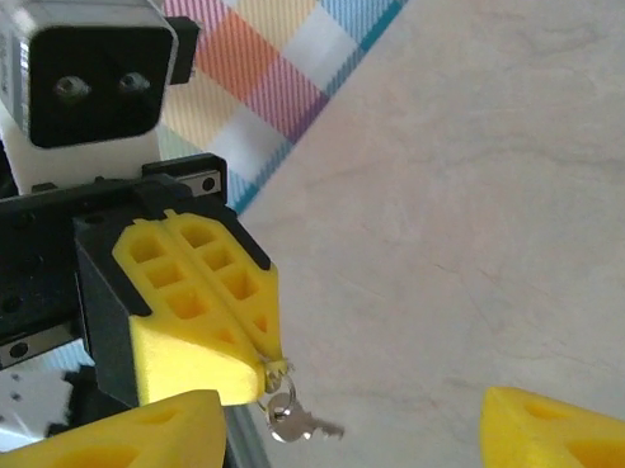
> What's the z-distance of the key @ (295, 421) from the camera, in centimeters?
14.4 cm
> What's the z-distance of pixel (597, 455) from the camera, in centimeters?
6.9 cm
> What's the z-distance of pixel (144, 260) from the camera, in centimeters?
15.8 cm
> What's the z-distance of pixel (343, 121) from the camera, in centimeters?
62.9 cm
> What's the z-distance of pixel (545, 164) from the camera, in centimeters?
38.1 cm
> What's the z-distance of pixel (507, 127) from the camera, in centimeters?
42.8 cm
